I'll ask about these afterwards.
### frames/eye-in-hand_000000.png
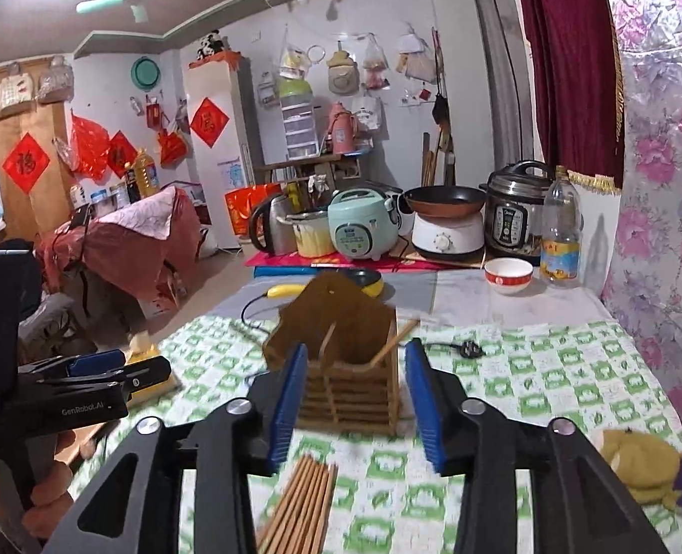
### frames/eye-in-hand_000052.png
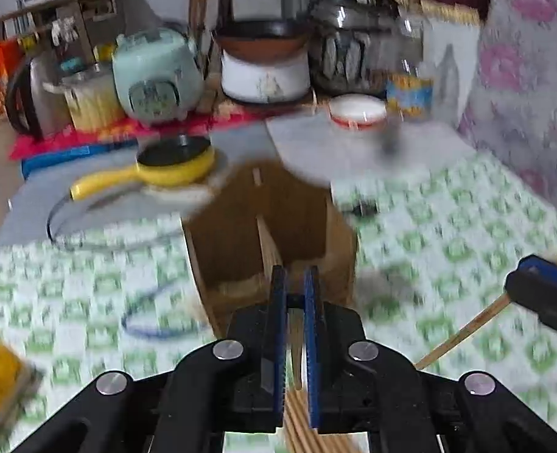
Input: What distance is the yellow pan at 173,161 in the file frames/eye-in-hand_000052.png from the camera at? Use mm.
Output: 655 mm
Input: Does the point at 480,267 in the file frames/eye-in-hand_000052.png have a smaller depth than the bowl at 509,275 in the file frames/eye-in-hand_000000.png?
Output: yes
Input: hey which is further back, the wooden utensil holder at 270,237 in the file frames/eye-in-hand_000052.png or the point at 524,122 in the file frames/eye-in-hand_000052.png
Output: the point at 524,122 in the file frames/eye-in-hand_000052.png
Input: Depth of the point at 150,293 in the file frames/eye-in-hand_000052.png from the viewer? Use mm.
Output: 454 mm
